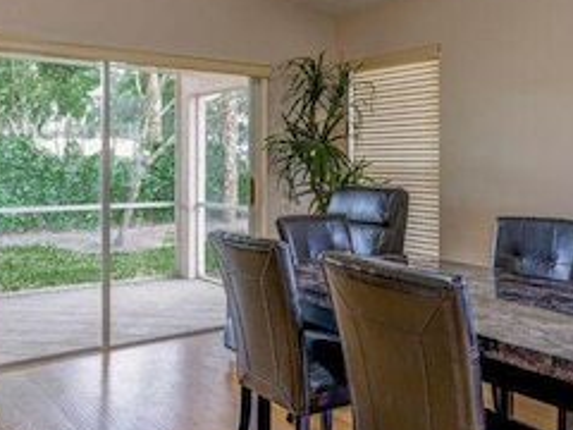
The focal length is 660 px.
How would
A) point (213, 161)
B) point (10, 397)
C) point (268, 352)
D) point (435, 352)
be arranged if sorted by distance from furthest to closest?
point (213, 161), point (10, 397), point (268, 352), point (435, 352)

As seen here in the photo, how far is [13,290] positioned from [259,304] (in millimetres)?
2825

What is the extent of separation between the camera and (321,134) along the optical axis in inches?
199

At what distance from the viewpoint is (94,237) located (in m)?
4.45

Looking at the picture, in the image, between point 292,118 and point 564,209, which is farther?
point 292,118

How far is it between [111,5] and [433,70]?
2.24 meters

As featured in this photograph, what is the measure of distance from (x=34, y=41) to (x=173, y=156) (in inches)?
57.5

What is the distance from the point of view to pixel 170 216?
5210 mm

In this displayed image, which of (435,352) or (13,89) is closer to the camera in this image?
(435,352)

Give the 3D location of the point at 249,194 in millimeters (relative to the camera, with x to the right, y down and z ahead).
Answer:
(-294, -176, 5143)

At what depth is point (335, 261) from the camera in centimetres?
183

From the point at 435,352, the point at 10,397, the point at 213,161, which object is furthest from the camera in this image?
the point at 213,161

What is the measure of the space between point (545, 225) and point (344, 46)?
2719 mm

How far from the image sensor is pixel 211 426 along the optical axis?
3298 millimetres

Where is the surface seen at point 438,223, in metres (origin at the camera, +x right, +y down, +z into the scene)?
(1.05, 0.04, 4.66)

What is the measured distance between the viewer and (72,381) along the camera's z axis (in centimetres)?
391

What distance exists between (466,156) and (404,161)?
59cm

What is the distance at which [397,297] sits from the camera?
1.67 metres

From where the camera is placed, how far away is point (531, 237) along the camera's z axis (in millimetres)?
3127

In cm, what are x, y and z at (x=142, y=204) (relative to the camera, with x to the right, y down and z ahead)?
(-107, -10, 487)

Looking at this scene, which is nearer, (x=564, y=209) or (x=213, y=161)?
(x=564, y=209)

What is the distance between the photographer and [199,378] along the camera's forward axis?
3.96 meters

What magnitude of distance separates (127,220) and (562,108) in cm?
297
